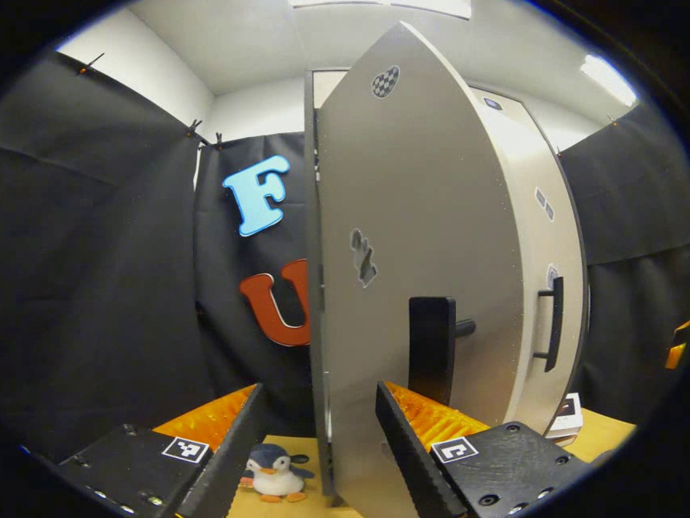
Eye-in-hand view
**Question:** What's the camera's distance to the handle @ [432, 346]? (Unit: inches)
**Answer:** 4.8 in.

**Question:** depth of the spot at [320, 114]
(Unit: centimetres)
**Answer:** 36.7 cm.

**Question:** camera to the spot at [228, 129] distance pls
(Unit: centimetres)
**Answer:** 130.8 cm.

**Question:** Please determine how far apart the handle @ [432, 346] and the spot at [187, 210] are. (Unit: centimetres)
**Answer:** 98.7 cm.

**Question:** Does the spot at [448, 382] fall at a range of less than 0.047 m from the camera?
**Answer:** No.

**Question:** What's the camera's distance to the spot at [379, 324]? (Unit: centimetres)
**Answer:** 22.4 cm.

